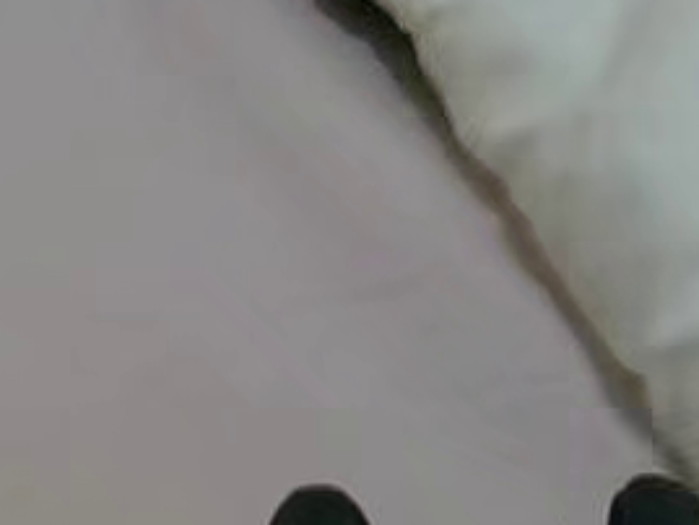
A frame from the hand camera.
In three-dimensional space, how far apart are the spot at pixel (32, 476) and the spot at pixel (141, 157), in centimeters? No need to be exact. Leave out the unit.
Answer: 9
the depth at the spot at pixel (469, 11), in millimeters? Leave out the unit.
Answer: 256
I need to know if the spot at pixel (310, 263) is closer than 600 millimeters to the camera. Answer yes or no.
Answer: Yes.
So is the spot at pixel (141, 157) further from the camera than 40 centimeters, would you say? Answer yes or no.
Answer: No.
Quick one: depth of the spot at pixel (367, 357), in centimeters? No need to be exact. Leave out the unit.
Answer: 24
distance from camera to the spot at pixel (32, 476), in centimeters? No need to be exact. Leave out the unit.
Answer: 23
